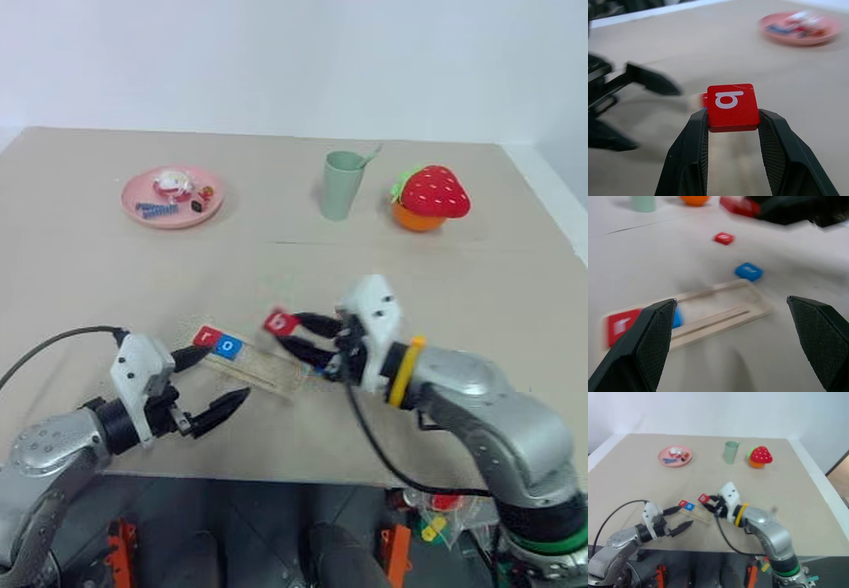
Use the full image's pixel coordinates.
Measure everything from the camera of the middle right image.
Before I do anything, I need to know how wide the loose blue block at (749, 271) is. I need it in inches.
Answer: Approx. 1.4 in.
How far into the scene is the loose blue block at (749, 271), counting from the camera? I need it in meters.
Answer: Approx. 0.223 m.
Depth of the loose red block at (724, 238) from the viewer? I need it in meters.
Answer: Approx. 0.295 m.
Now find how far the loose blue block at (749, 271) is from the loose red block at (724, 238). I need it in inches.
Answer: Approx. 4.2 in.
